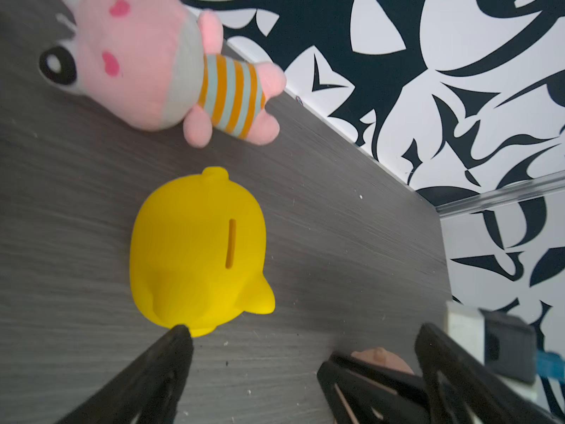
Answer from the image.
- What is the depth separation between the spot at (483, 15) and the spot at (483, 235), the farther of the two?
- around 343 millimeters
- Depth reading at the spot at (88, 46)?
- around 190 millimeters
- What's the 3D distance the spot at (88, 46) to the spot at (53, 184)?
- around 105 millimeters
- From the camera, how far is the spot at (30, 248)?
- around 189 millimeters
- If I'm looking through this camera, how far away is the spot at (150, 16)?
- around 191 millimeters
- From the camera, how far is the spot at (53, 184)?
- around 205 millimeters
